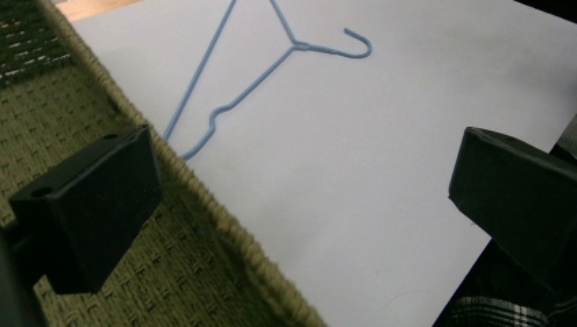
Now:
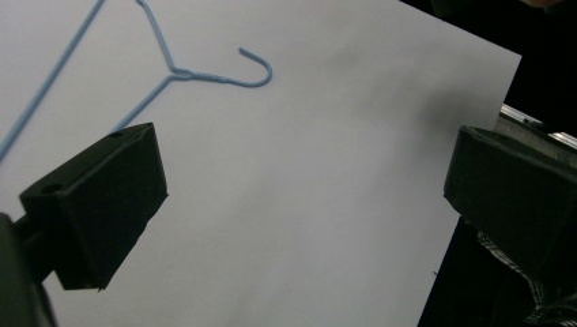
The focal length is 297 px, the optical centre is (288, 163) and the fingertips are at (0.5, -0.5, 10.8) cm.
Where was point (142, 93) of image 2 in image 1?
[273, 58]
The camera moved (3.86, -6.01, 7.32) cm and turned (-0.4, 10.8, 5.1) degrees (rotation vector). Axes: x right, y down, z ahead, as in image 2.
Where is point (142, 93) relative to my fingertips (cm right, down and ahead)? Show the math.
Match in image 1: (273, 58)
Lens distortion: small
Without the rotation = (273, 58) rotated by (0.4, -10.8, -5.1) degrees = (206, 57)
Disparity in x = 206 - 142 = 64 px
Pixels from centre = 206 - 288 = -82 px
Depth = (focal length * move right - pixels from centre * move ahead) / disparity = (297 * 3.86 - (-82) * 7.32) / 64 = (1146.42 - (-600.24)) / 64 = 1746.66 / 64 = 27.3 cm
Right of the camera = (x - centre x) * depth / focal length = (142 - 288) * 27.3 / 297 = -13.4 cm
Down from the camera = (y - centre y) * depth / focal length = (93 - 163) * 27.3 / 297 = -6.4 cm
Offset = (right, down, depth) - fingertips = (-13.4, -6.4, 27.3) - (0.5, -0.5, 10.8) = (-13.9, -5.9, 16.5) cm
Is that point where the fingertips would close? no
